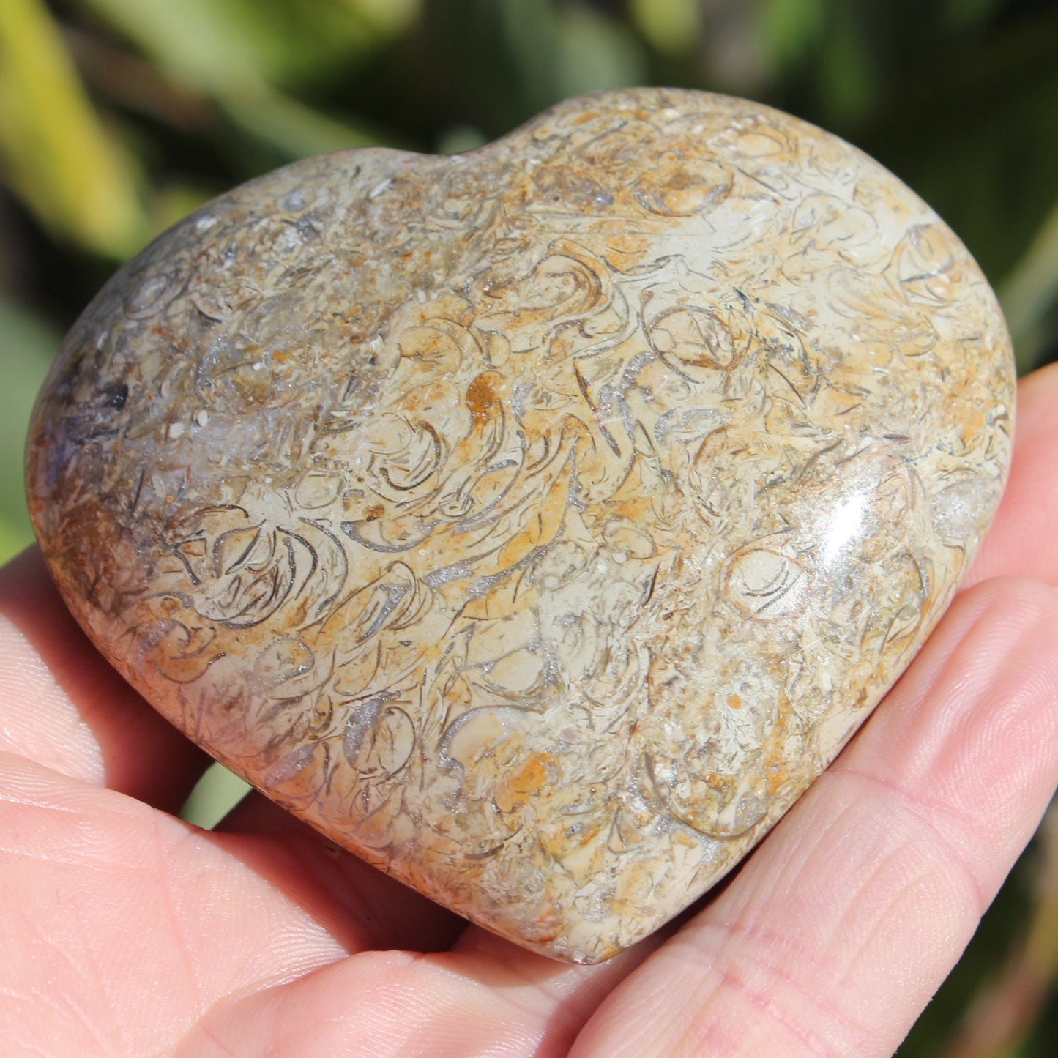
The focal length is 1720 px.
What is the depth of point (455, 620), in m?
0.129
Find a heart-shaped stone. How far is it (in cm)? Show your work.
Pixel: (532, 489)
Edge pixels: (58, 578), (1006, 400)
Apparent size = sqrt((1006 - 58)^2 + (578 - 400)^2) = 965 px
Real size ≈ 7.4 cm
Distance = focal length * real size / apparent size = 1720 * 7.4 / 965 = 13.2 cm
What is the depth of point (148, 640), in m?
0.133
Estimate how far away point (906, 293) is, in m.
0.137
